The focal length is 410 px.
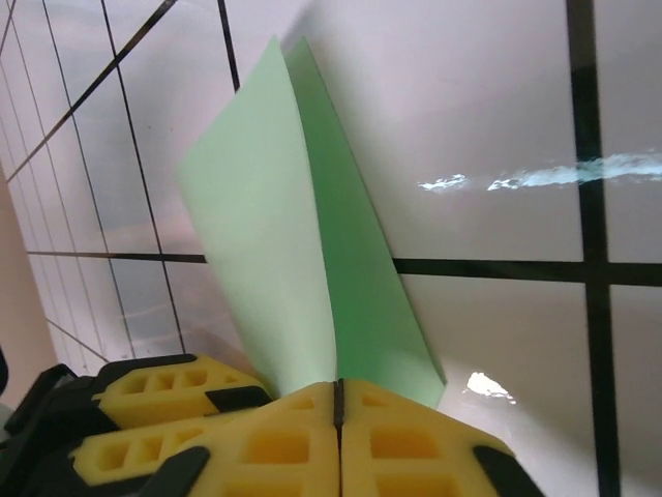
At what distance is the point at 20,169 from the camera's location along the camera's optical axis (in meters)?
0.465

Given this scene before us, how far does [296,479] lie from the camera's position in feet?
0.187

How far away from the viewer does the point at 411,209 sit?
0.320ft

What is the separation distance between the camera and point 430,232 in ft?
0.312

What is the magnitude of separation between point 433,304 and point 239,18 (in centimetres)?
10.5

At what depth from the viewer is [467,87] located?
81 mm

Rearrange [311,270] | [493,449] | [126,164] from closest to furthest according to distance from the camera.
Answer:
[493,449] < [311,270] < [126,164]

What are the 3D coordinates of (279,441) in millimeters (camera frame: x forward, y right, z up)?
(71, -9, -33)

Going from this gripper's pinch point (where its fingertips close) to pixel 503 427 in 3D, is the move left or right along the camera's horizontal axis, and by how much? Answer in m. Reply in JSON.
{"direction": "right", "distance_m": 0.038}

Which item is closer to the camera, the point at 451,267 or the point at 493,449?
the point at 493,449

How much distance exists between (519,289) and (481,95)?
39 mm

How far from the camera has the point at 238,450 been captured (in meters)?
0.064

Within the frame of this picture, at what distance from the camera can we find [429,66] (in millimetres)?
86

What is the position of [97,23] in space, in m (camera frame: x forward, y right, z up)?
(0.207, -0.119, 0.117)

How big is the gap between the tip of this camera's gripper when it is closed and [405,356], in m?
0.024

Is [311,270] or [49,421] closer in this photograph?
[311,270]

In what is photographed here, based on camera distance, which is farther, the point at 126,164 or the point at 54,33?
the point at 54,33

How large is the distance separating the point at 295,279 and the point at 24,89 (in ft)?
1.235

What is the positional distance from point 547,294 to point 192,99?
0.460 feet

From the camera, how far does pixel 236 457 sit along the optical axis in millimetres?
62

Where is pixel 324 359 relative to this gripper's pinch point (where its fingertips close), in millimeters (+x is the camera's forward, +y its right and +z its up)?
(39, -4, 0)

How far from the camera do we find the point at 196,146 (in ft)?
0.536

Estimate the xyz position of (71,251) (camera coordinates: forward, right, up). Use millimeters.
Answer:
(370, -237, 2)

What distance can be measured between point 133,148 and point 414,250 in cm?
17.3

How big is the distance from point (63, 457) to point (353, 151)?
0.458 ft

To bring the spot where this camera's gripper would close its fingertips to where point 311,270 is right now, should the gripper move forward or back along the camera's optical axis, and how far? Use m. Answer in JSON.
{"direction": "forward", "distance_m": 0.033}

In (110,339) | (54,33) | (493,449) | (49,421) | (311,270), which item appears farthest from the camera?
(110,339)
